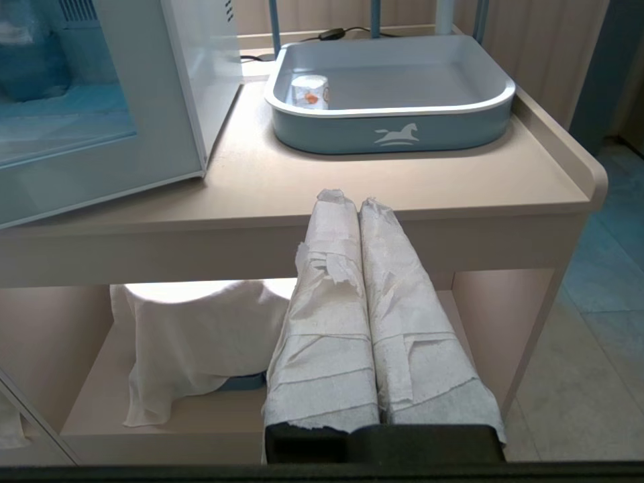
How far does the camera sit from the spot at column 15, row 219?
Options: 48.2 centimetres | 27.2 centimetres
48.2 centimetres
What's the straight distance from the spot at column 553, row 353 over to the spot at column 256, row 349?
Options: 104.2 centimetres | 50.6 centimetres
104.2 centimetres
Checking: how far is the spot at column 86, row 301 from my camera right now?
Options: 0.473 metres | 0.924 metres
0.924 metres
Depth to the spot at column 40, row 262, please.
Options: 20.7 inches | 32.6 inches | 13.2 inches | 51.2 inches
20.7 inches
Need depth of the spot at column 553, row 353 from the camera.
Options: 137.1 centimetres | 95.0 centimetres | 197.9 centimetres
137.1 centimetres
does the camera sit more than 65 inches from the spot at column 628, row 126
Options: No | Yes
Yes
